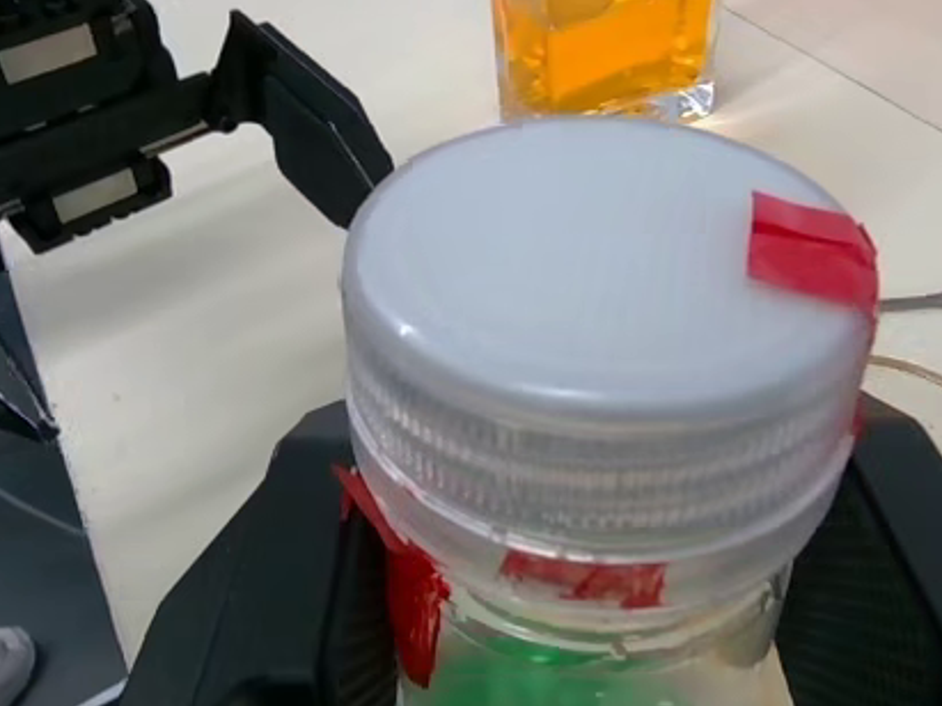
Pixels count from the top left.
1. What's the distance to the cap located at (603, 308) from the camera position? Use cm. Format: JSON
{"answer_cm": 5.8}
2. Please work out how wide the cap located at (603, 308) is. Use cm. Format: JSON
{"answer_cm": 3.4}
